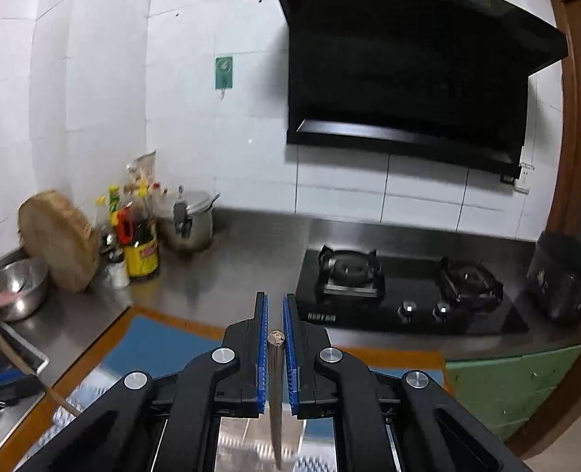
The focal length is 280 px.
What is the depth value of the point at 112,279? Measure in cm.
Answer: 72.5 cm, roughly.
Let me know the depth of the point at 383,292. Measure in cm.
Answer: Maybe 78.2 cm.
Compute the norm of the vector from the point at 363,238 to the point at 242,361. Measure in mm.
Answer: The distance is about 1005 mm.
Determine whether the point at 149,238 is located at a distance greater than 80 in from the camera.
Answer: no
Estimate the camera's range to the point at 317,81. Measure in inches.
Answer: Depth: 31.4 in.
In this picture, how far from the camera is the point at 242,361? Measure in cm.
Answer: It's roughly 7.9 cm from the lens.
